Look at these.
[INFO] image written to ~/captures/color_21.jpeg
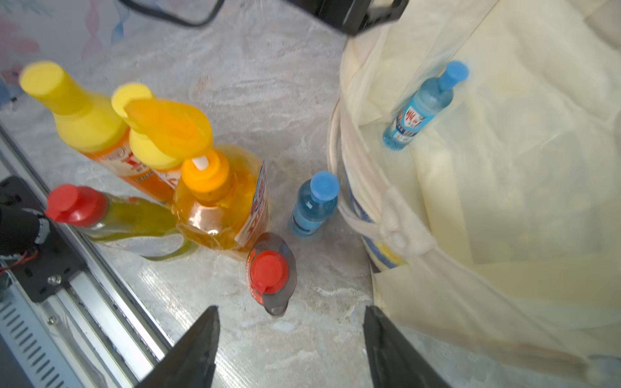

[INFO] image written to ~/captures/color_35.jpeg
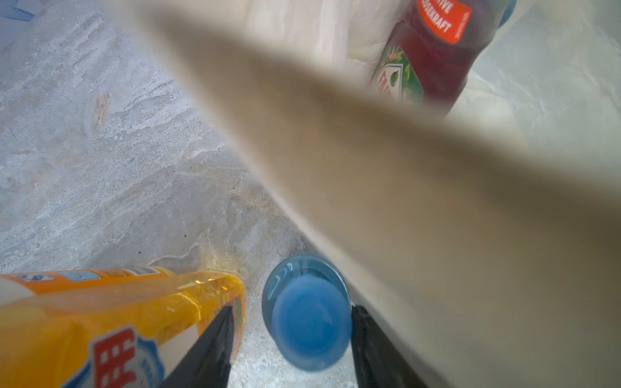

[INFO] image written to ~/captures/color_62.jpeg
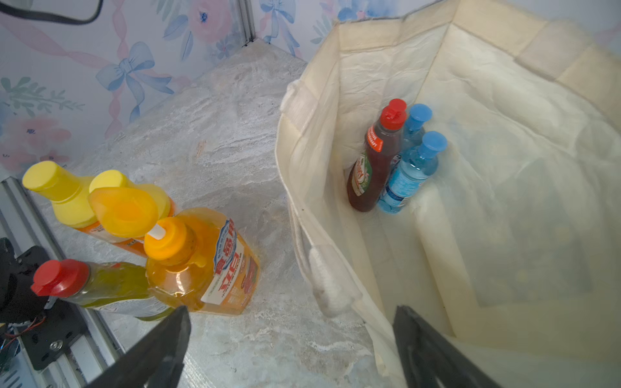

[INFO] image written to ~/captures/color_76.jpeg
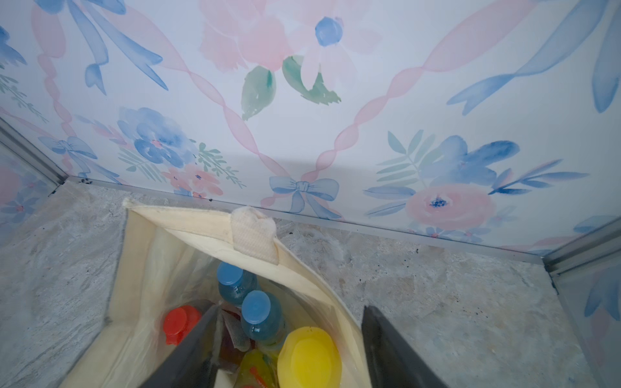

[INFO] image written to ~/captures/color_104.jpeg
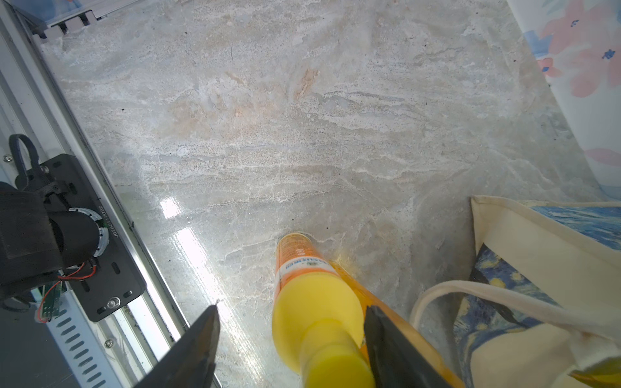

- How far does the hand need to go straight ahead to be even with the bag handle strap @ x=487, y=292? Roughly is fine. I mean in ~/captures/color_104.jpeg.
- About 9cm.
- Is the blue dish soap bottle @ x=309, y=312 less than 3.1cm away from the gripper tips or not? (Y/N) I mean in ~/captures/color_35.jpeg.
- Y.
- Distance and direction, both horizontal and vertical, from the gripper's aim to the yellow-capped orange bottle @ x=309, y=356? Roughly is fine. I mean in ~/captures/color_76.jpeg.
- Right 1cm and down 8cm.
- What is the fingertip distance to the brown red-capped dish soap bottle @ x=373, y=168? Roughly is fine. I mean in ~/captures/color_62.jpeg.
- About 27cm.
